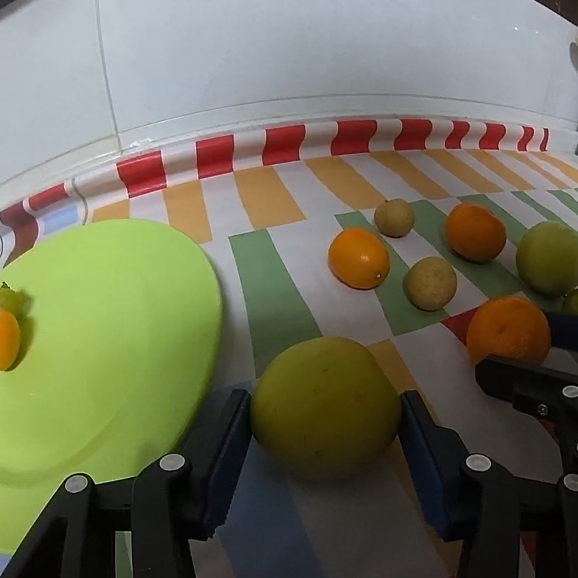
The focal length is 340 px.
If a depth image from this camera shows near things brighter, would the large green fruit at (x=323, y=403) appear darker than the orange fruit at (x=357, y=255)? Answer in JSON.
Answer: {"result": "no"}
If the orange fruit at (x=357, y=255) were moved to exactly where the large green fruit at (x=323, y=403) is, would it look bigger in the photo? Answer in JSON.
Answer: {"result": "yes"}
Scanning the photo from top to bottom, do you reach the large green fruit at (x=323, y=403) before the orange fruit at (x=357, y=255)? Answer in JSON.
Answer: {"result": "no"}
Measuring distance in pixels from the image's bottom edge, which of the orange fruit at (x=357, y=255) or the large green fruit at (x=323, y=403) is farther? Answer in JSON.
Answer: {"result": "the orange fruit"}
